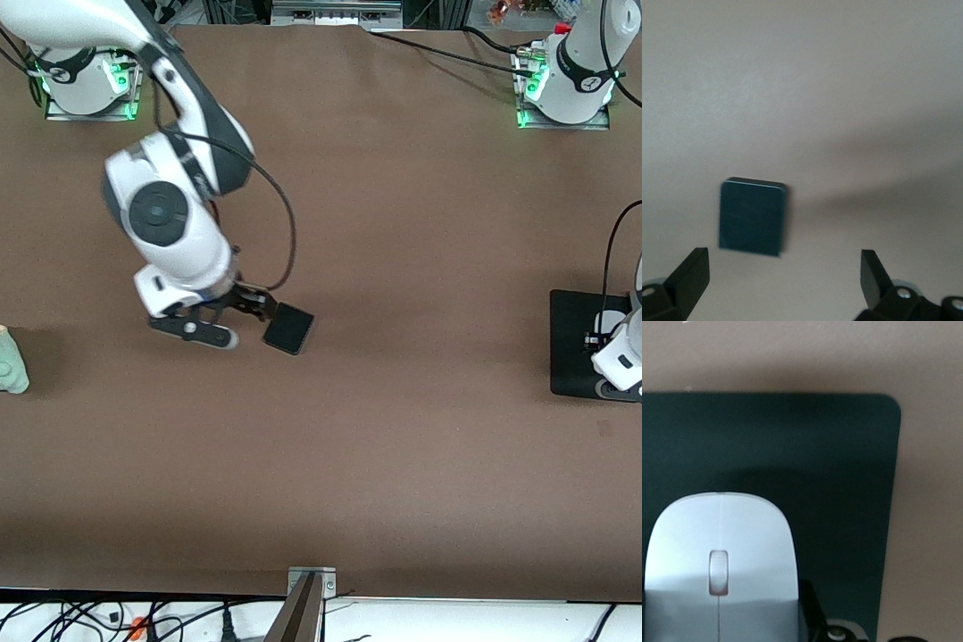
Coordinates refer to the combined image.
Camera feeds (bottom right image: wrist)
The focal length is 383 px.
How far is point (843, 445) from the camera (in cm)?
19.1
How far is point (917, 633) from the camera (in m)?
0.220
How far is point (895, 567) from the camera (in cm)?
20.9
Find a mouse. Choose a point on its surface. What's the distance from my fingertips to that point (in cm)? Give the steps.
Where the fingertips would meet: at (722, 597), depth ≈ 16.4 cm
Mouse: at (720, 581), depth ≈ 13.8 cm
Ahead = object depth - fingertip depth = 13.8 - 16.4 = -2.6 cm
Right of the fingertips ≈ 0.1 cm
Down from the fingertips ≈ -1.6 cm
Straight-line distance = √(ahead² + right² + down²) = √((-2.6)² + 0.1² + (-1.6)²) = 3.1 cm
